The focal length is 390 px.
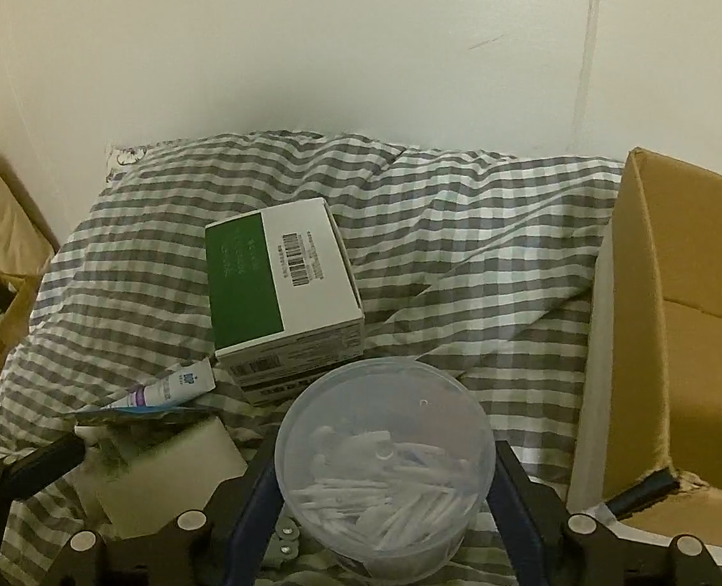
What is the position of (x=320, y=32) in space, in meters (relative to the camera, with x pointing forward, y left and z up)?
(0.310, 0.042, 0.247)

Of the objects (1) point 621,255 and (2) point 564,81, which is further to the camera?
(2) point 564,81

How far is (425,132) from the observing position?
363mm

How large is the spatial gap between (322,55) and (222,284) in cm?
26.2

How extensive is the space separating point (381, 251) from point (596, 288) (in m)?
0.152

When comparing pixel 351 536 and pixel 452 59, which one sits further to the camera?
pixel 452 59

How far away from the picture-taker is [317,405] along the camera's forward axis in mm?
106

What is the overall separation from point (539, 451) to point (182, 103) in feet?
1.560

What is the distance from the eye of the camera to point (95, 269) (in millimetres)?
293

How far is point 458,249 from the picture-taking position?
0.275 meters

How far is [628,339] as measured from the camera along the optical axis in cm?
12.2

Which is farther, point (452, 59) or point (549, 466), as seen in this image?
point (452, 59)

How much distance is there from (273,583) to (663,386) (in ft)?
0.529

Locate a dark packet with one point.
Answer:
(133, 416)

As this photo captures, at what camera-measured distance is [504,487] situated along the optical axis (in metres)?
0.085

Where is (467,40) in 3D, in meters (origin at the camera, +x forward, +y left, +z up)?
(0.288, -0.088, 0.228)

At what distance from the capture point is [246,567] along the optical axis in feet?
0.219

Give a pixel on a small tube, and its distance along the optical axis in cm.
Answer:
(171,391), 22.6 cm

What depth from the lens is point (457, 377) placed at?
218 mm
